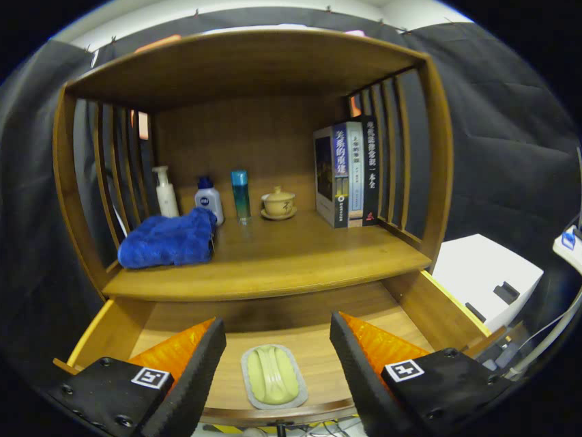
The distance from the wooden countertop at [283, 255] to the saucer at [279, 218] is 184 mm.
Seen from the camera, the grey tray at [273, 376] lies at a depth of 202 mm.
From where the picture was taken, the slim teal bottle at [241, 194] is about 511 mm away.
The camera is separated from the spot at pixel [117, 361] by 53 mm.
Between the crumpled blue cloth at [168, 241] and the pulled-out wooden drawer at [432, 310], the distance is 432 mm.
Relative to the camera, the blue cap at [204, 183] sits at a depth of 491 mm.
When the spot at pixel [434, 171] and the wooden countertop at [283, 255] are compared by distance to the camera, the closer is the spot at pixel [434, 171].
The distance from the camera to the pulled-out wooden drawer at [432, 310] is 262 mm.
